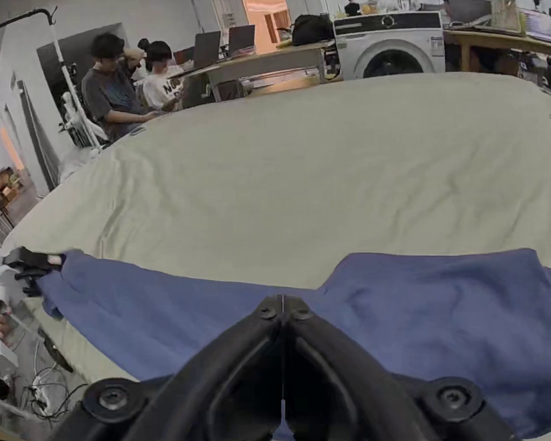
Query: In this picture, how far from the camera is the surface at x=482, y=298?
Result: roughly 0.155 metres
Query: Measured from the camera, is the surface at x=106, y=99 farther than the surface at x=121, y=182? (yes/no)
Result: yes
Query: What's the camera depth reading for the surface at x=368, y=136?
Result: roughly 0.431 metres
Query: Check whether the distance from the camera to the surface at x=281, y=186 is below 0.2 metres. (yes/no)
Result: no
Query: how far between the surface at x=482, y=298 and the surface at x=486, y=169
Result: roughly 0.227 metres
